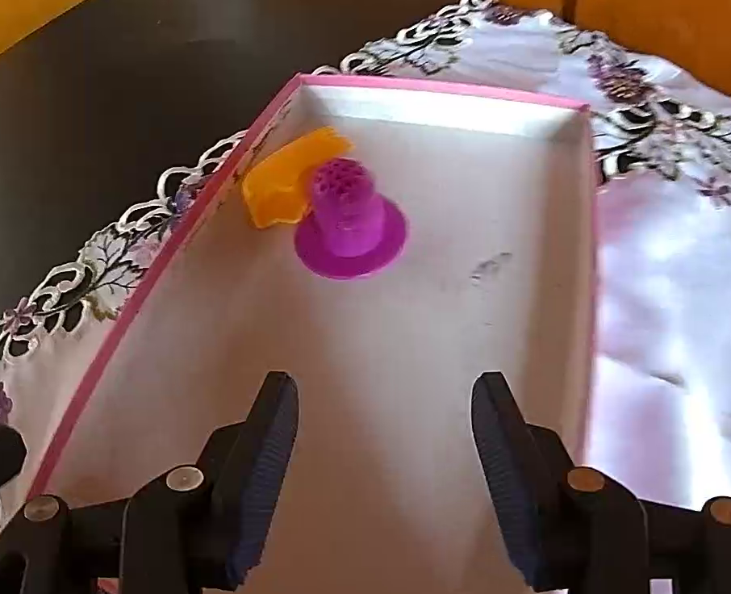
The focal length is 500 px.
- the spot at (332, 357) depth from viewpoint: 8in
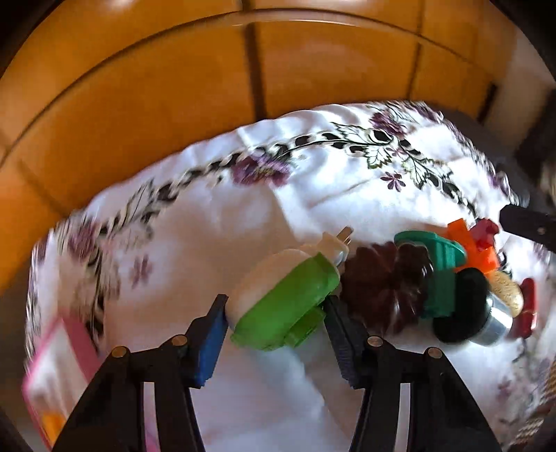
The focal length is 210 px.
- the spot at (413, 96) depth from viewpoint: 14in
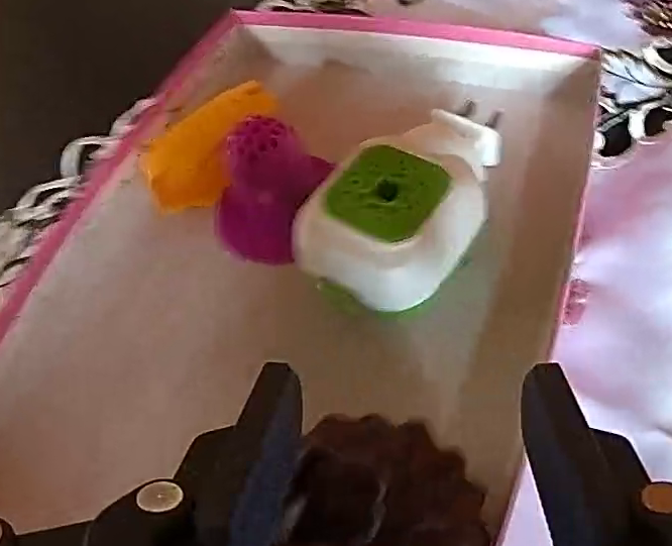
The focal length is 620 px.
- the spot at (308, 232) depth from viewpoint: 8in
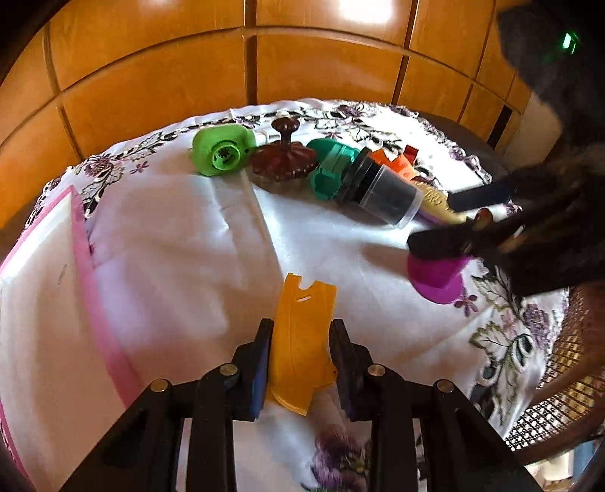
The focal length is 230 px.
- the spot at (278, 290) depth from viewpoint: 6in
